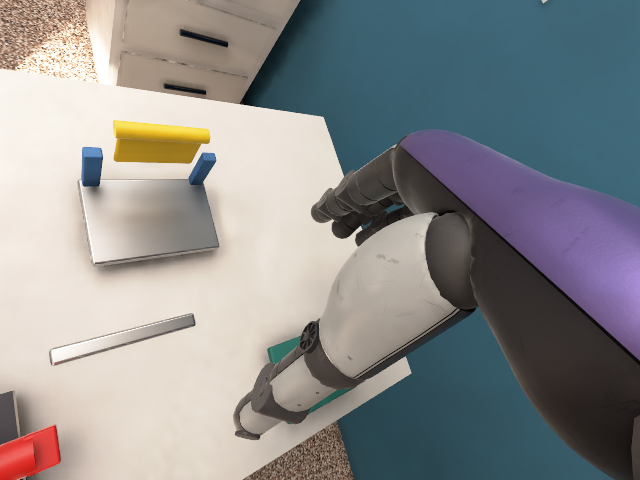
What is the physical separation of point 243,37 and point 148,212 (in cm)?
103.9

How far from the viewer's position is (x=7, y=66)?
1.15 m

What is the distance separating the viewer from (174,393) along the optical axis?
365mm

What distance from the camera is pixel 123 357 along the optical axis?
0.35 metres

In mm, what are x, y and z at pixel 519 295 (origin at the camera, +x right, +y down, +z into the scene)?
(56, 15, 92)

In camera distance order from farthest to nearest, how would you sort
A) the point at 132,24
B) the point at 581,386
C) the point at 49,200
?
the point at 132,24, the point at 49,200, the point at 581,386

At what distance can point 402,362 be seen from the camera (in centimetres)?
57.5

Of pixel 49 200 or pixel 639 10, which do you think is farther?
pixel 639 10

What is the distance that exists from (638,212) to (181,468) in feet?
1.40

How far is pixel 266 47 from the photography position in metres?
1.25

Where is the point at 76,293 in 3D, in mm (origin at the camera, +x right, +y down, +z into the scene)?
(-256, 56, 345)

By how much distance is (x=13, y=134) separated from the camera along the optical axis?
0.36 metres

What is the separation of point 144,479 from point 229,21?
4.060ft

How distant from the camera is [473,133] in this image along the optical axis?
0.83 metres

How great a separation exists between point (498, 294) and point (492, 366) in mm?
917

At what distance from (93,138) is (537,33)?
859 millimetres

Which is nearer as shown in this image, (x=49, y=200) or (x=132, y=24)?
(x=49, y=200)

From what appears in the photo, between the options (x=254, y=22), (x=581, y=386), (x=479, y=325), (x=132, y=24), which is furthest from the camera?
(x=254, y=22)

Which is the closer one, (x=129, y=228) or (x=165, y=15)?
(x=129, y=228)

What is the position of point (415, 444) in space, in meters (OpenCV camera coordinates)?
(0.318, 0.681, 1.094)

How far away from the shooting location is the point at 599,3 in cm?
62.0

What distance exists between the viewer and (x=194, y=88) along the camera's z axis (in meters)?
1.32
